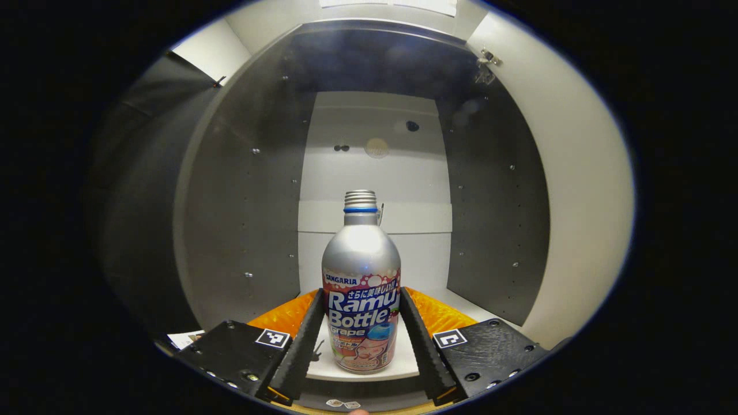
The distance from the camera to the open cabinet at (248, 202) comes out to 18.5 cm.
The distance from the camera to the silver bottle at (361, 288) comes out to 10.5 cm.
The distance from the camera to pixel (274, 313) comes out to 9.0 cm.
